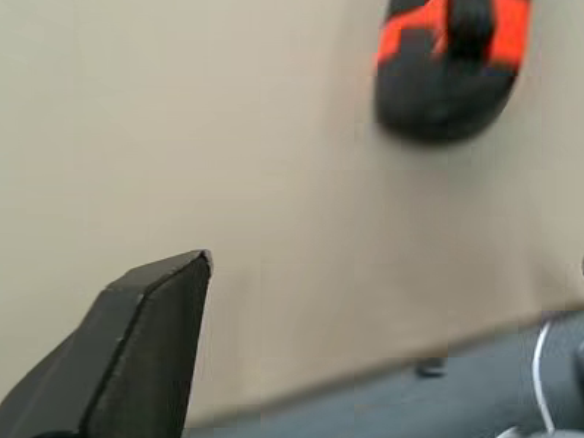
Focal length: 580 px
Query: Distance of the knife @ (x=457, y=21) relative to pixel (x=441, y=103)? Tell me briefly.
Result: Roughly 2.1 cm in a straight line.
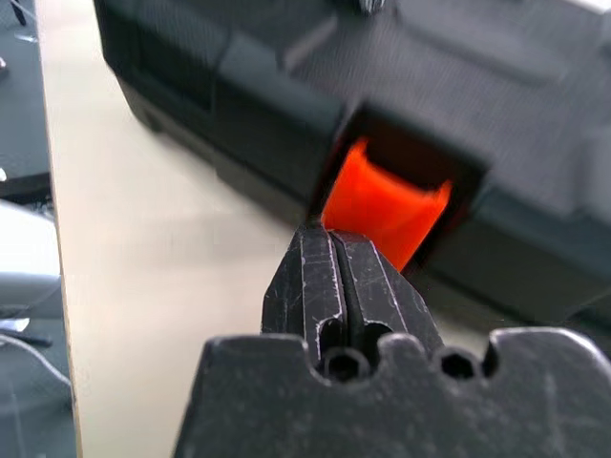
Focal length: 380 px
Query: Distance of the orange latch @ (x=382, y=202) relative to pixel (x=330, y=145)? Tell me briefly.
Result: Roughly 2.0 cm in a straight line.
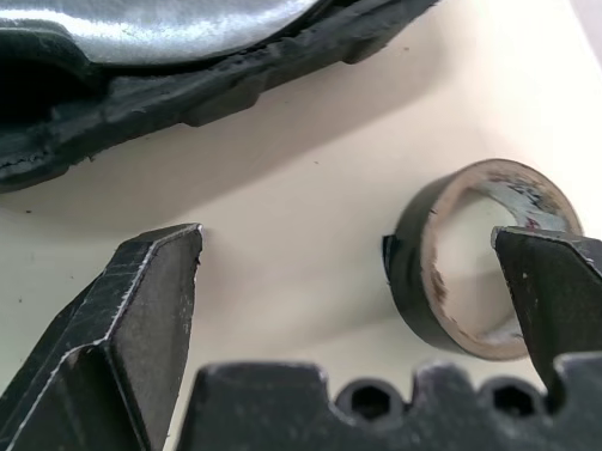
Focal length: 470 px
Query: Distance of the small black tape roll @ (x=486, y=260) relative to pixel (x=484, y=166)? Tell me briefly.
Result: Roughly 2.5 cm in a straight line.
